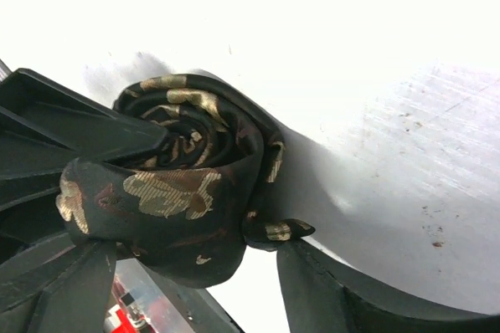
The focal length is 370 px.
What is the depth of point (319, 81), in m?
0.11
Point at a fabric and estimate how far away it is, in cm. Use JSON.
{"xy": [177, 203], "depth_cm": 11.8}
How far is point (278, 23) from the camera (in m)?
0.11
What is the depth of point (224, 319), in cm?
33.9
